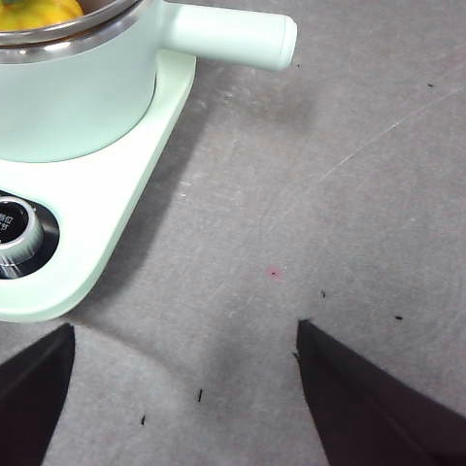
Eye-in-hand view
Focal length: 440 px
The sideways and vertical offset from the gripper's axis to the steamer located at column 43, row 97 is 0.075 metres left and 0.054 metres up.
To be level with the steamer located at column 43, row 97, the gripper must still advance 0.136 metres.
